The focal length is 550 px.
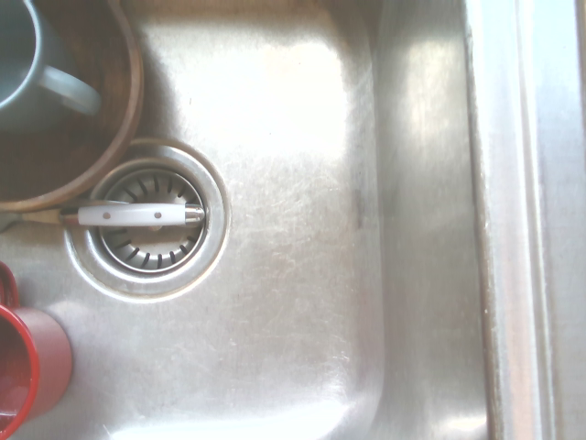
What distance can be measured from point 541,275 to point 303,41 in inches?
10.55

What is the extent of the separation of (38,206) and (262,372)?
0.185 metres

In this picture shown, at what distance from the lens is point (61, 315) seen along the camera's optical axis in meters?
0.393

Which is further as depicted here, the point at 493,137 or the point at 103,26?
the point at 103,26

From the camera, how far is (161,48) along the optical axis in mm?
406

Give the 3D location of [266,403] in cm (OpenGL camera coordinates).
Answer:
(-1.9, -13.1, -38.7)

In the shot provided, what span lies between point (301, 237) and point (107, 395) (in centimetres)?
17.3

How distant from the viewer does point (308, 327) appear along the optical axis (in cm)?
39.2

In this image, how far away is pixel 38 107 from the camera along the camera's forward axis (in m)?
0.350

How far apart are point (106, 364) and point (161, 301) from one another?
2.23 inches

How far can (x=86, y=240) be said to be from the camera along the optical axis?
40.2 centimetres

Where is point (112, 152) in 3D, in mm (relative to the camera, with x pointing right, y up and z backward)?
(-117, 40, -359)

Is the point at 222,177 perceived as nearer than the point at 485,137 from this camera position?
No

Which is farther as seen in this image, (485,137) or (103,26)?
(103,26)

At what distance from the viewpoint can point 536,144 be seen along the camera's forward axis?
0.201 meters

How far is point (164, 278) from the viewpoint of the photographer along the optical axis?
397 millimetres

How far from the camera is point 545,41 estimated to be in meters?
0.204

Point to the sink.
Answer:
(302, 230)
